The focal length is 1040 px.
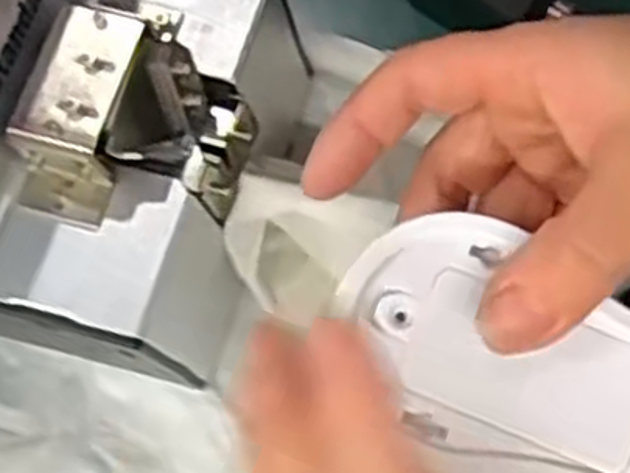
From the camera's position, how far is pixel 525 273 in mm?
242

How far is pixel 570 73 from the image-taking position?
10.22 inches

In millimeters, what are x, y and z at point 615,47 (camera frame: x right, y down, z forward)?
(76, -48, 257)

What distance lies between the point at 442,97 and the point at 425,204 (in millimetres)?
38

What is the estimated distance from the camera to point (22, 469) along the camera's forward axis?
0.379 meters

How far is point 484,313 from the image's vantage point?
244 mm

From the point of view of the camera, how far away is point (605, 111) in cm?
25.4

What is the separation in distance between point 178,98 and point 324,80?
92mm

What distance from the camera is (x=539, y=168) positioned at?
299 millimetres

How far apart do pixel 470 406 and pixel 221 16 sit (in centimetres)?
15.5

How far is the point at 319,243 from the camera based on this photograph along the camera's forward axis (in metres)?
0.340

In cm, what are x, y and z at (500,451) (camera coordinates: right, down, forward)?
(4.5, 5.2, 24.9)

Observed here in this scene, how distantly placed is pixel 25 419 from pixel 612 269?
229 millimetres

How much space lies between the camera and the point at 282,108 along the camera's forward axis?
40.0 centimetres

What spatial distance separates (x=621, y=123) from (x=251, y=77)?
0.177 meters

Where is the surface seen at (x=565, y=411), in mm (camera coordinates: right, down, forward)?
(62, 43, 252)

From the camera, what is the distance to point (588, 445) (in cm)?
25.0
